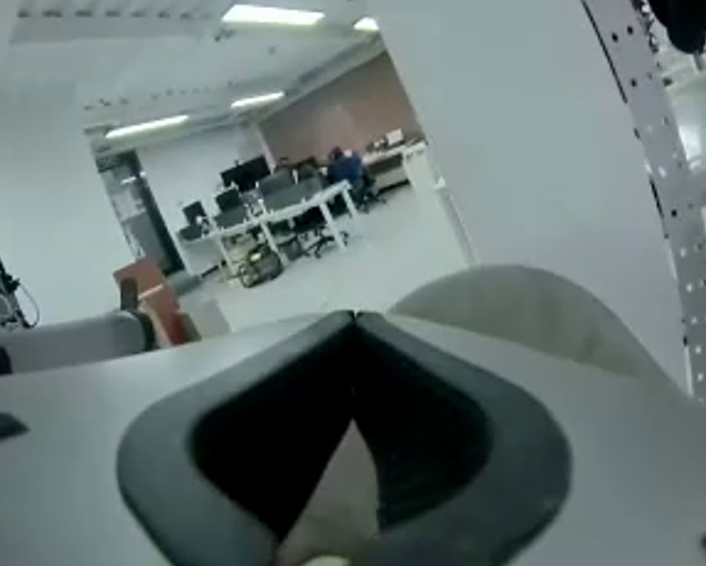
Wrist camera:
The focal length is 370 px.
Q1. how far past the surface at column 667, row 15 is the surface at column 43, row 28, depth-wise
No need to be exact.
A1. 1074 mm

Q2. For the surface at column 190, row 15 and the surface at column 94, row 3, how much farther from the camera is the first? No need to be exact.
A2. 779 mm

Q3. How far into the scene is the surface at column 424, row 89, counting from the camera? No need to be exact.
A3. 371 mm

Q4. Camera distance of the surface at column 507, row 121? No need to be exact.
A4. 348 mm

Q5. Estimate the distance that separates the surface at column 547, row 97 and the surface at column 507, row 121. No need to be exact.
A5. 49 mm

